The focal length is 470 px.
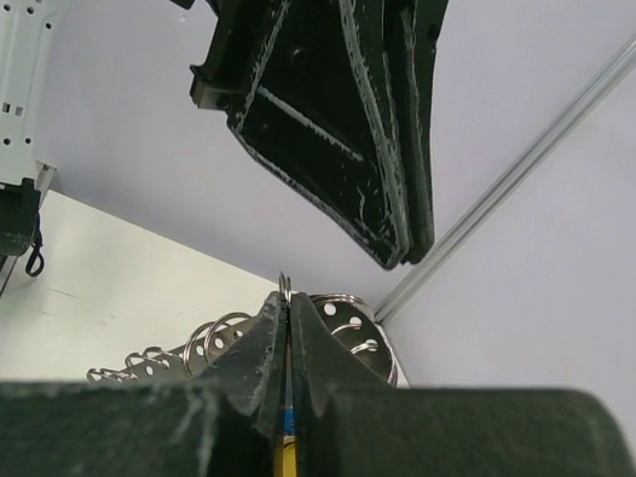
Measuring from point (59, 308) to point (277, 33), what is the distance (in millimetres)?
492

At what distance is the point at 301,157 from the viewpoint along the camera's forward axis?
17.4cm

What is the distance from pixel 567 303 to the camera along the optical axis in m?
0.77

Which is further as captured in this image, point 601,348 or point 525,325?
point 525,325

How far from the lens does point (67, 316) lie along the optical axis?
0.53 meters

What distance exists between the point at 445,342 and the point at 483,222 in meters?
0.25

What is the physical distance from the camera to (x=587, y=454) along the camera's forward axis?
1.26 inches

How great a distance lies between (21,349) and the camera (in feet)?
1.51

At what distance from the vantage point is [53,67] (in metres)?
0.64

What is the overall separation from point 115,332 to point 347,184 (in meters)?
0.48

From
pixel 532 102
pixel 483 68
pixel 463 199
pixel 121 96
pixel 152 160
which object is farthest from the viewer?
pixel 463 199

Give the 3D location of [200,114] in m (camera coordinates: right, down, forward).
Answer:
(-0.185, -0.195, 0.732)

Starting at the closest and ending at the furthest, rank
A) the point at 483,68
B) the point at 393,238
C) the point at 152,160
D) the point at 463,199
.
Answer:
the point at 393,238 < the point at 152,160 < the point at 483,68 < the point at 463,199

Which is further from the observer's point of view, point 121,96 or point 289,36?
point 121,96

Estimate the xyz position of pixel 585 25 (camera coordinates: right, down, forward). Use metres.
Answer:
(0.445, -0.354, 0.806)

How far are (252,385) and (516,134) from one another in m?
0.93

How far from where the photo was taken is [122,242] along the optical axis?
697 mm

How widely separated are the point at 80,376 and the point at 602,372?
2.274 feet

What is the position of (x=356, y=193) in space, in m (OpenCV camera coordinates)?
(0.013, -0.015, 0.162)

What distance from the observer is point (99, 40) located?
63.9cm

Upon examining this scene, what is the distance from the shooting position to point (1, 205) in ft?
1.33

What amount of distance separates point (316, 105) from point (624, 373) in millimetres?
697

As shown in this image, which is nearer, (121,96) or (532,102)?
(121,96)
